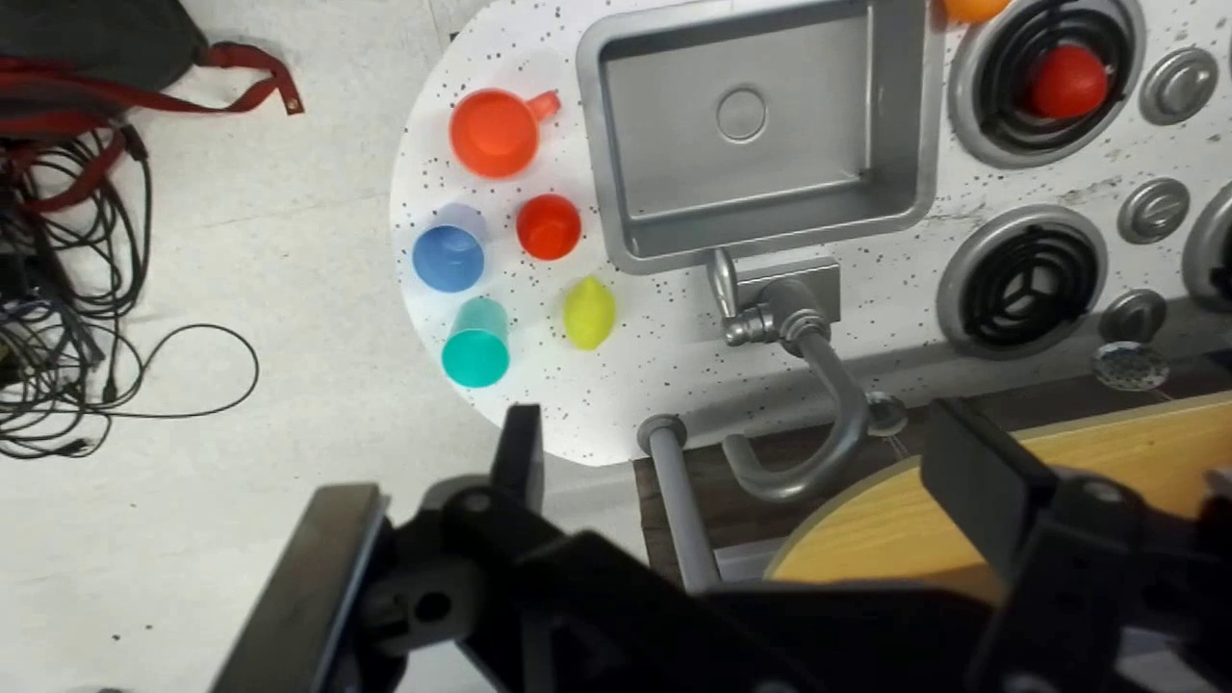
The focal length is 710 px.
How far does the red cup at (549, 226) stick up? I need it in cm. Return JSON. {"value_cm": 3.4}
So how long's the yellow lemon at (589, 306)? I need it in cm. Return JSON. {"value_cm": 5.5}
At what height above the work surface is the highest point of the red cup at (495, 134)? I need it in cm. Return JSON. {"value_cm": 4.3}
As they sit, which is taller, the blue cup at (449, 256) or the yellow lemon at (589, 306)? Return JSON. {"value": "blue cup"}
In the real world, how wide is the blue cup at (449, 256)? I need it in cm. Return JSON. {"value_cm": 4.6}
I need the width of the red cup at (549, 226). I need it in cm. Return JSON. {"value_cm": 4.5}
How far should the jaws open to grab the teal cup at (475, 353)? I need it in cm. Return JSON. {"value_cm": 4.2}
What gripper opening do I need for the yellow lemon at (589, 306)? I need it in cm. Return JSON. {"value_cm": 3.8}
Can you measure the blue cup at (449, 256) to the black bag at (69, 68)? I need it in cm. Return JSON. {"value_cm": 64.2}
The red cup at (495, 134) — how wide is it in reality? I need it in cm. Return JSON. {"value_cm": 5.7}
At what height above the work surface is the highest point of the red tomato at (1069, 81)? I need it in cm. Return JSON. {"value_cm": 4.4}
